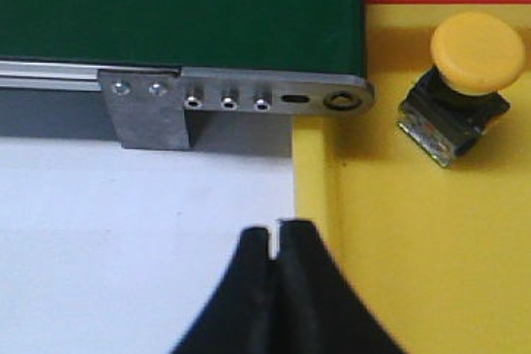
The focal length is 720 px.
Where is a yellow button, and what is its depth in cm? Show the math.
Position in the image: (476, 50)
Edges: (433, 63), (521, 41)
Apparent span = sqrt((521 - 433)**2 + (63 - 41)**2) = 91 px
True span ~ 3.7 cm
Distance = focal length * true span / apparent span = 720 * 3.7 / 91 = 29.3 cm
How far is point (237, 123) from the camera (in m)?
0.362
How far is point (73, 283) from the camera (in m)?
0.319
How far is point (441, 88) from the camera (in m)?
0.311
